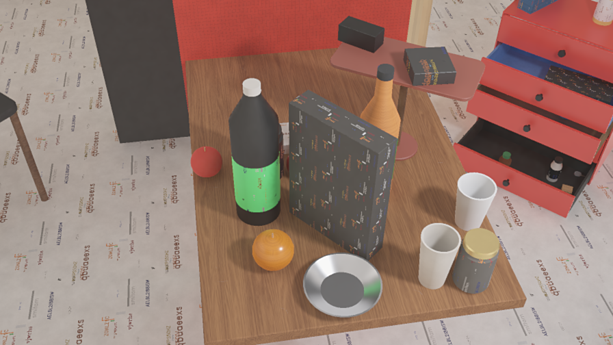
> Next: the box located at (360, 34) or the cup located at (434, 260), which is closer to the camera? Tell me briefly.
The cup, it seems.
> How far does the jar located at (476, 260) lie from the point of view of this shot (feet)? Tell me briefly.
That's 3.7 feet.
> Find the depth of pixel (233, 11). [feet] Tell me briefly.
It's roughly 5.4 feet from the lens.
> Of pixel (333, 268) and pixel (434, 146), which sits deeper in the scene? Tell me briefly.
That would be pixel (434, 146).
